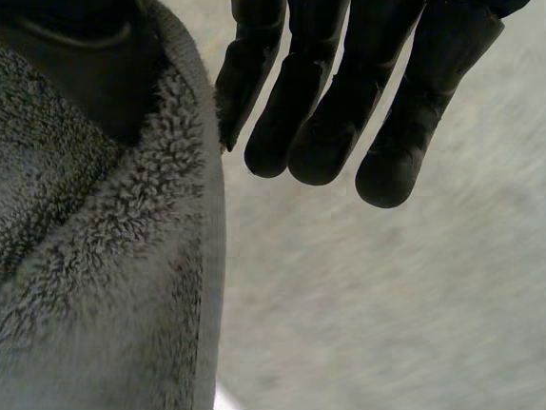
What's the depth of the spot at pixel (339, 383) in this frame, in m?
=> Somewhere near 0.609m.
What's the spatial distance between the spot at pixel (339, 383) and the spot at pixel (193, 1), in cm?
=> 80.3cm
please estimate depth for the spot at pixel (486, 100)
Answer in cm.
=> The spot at pixel (486, 100) sits about 62.8cm away.
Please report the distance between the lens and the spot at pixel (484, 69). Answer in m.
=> Its depth is about 0.637m.
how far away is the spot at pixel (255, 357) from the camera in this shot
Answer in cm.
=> Around 64.7cm.
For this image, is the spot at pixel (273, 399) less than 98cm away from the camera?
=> yes
